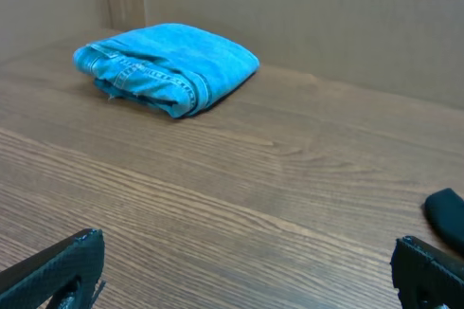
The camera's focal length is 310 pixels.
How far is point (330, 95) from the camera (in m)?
0.544
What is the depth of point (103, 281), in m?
0.238
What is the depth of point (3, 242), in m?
0.257
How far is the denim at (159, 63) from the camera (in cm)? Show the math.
Actual size: about 21.4 cm
Endpoints: (94, 42), (234, 89)
Apparent size = sqrt((234 - 94)^2 + (89 - 42)^2) = 148 px
Distance from the camera = focal length * actual size / apparent size = 310 * 21.4 / 148 = 44.8 cm
